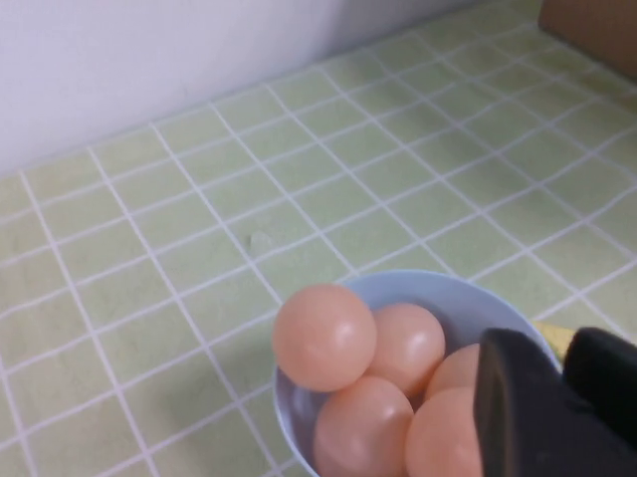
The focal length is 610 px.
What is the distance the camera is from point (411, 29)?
0.62 meters

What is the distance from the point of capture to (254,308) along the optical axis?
0.38m

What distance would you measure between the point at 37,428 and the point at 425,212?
272 millimetres

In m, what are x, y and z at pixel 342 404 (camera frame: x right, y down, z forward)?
(0.011, 0.074, 0.272)

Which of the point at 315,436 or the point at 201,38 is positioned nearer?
the point at 315,436

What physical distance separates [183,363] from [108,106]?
0.808ft

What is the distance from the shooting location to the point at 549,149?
0.47 m

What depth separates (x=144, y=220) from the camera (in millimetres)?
440

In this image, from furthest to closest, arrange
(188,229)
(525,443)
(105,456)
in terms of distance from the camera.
(188,229), (105,456), (525,443)

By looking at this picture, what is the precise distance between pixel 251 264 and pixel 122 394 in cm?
11.4

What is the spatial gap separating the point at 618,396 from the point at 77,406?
0.993ft

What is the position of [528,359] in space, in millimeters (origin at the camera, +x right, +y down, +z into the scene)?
(34, 19, 98)

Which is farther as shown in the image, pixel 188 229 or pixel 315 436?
pixel 188 229

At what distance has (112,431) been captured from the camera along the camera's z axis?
1.057 feet

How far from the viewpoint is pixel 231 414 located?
0.33 m

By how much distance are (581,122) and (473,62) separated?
12.2 cm

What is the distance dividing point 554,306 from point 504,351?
28.4cm

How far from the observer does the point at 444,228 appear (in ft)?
1.36

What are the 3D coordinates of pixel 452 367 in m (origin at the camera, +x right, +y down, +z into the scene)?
(0.060, 0.058, 0.276)

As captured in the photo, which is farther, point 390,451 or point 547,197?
point 547,197

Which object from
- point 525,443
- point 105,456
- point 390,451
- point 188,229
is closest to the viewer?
point 525,443

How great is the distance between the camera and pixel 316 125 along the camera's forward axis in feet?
1.68

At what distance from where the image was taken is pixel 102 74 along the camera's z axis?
18.77 inches
